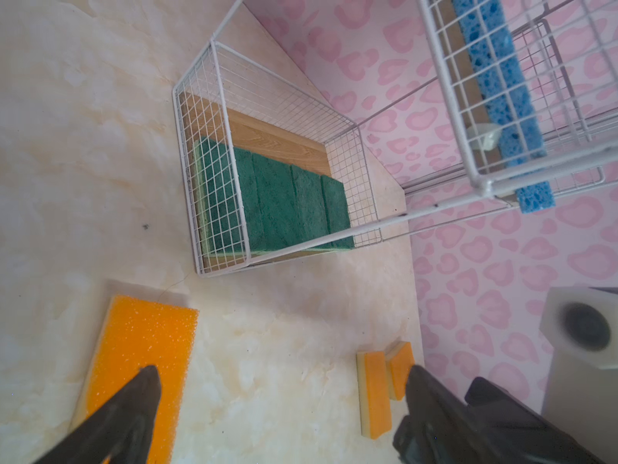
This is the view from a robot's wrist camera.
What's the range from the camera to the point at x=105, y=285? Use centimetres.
19.2 cm
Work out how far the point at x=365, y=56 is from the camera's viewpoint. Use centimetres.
54.3 cm
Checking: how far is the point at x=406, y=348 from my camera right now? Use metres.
0.588 m
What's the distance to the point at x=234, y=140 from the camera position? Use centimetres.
32.0 cm
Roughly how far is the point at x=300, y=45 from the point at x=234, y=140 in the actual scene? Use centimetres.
31.9 cm
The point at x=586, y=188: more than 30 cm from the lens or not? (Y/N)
Y
